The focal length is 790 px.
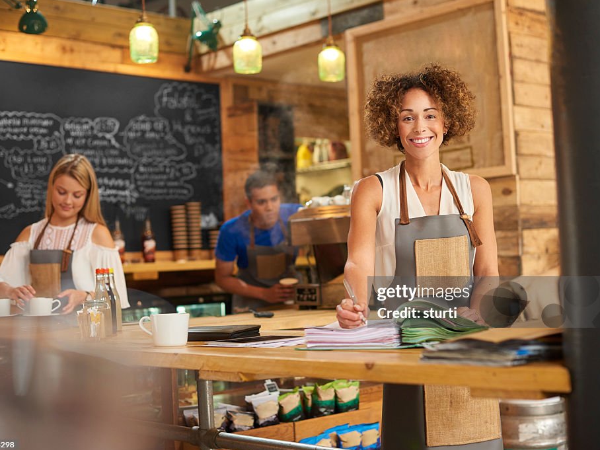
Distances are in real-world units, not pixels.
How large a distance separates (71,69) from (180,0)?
195 cm

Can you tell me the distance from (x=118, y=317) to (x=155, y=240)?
4.52 metres

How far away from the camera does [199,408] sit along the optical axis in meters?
2.62

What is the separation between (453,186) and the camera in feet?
7.56

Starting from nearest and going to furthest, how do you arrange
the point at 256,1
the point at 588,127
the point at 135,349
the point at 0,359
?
1. the point at 588,127
2. the point at 0,359
3. the point at 135,349
4. the point at 256,1

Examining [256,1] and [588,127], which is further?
[256,1]

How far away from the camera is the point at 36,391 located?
116 centimetres

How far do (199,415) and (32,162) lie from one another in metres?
4.40

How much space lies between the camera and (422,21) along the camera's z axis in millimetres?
5129

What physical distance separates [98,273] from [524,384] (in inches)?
62.6

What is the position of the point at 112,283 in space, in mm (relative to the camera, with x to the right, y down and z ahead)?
(-608, 190, 2556)

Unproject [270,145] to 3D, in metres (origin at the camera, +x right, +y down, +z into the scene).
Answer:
(-0.29, -0.78, 7.71)

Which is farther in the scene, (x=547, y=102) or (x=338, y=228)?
(x=547, y=102)

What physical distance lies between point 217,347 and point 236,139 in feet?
19.0

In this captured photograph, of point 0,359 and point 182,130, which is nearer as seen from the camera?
point 0,359

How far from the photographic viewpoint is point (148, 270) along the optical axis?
6354mm

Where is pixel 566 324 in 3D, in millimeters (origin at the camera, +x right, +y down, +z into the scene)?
(412, 154, 1221)

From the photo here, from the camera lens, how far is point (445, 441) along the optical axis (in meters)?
2.09

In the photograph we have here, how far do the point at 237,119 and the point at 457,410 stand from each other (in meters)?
5.79

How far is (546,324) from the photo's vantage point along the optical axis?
55.9 inches

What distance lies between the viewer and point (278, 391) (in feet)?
10.7

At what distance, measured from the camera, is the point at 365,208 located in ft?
7.39

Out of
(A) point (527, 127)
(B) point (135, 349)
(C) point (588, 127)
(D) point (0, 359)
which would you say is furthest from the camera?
(A) point (527, 127)
